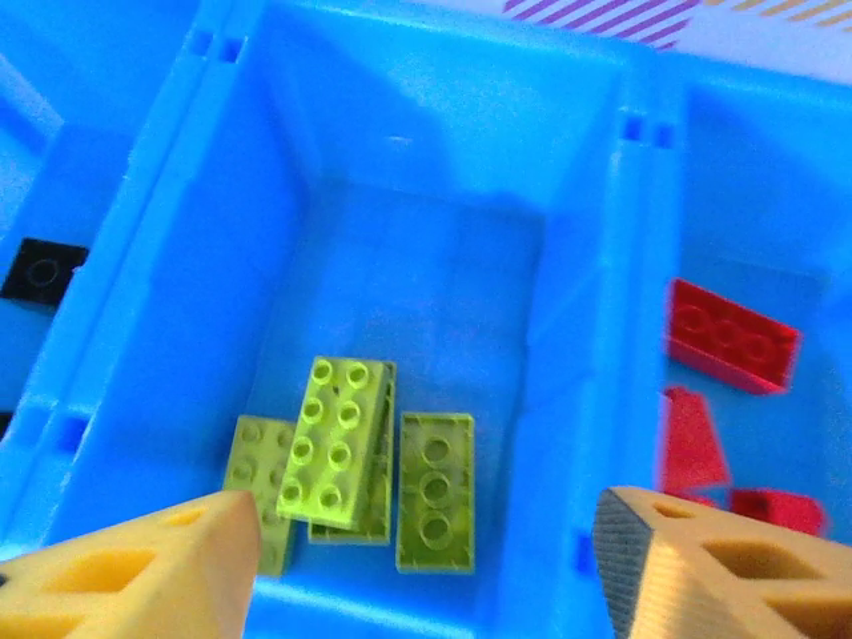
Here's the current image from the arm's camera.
Which way would you flick the lime green lego @ 435,439, left or right from the camera's view, to shrink its gap to the lime green brick @ 261,445?
Left

If the image were rotated 90 degrees counterclockwise, would the lime green lego @ 435,439 be above or below the lime green brick @ 261,445?
Above

Trimming the picture strip by strip from its top, does the red lego @ 720,338 survive longer than the lime green lego @ 435,439?
No

